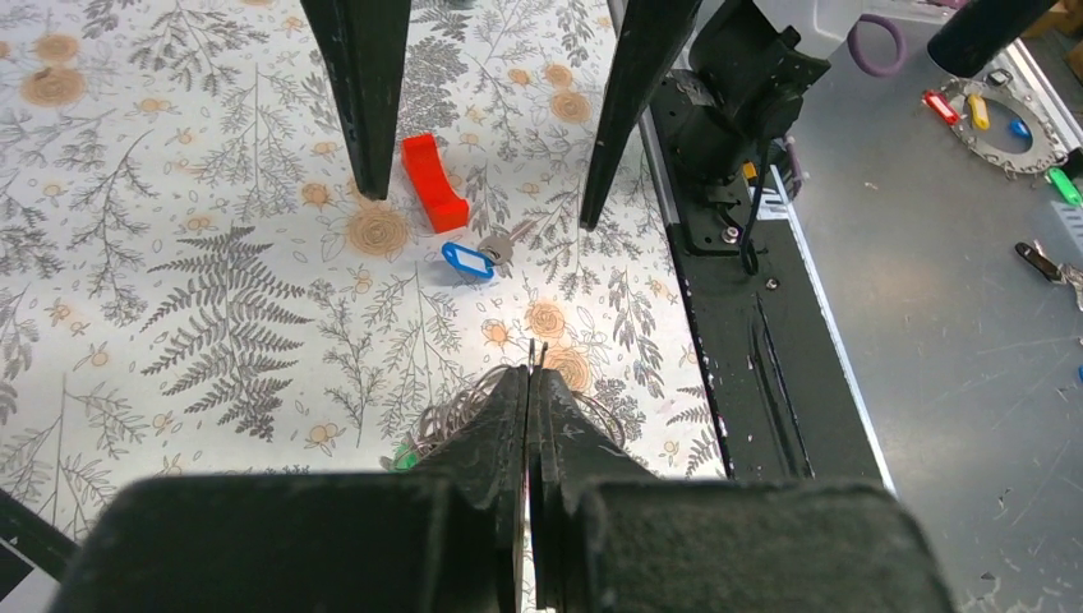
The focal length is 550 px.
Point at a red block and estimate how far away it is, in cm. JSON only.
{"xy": [445, 207], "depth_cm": 41.2}
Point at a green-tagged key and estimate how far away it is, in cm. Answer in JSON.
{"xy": [1054, 175], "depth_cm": 61.0}
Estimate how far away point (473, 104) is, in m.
0.484
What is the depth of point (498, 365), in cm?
38.3
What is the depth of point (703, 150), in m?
0.463
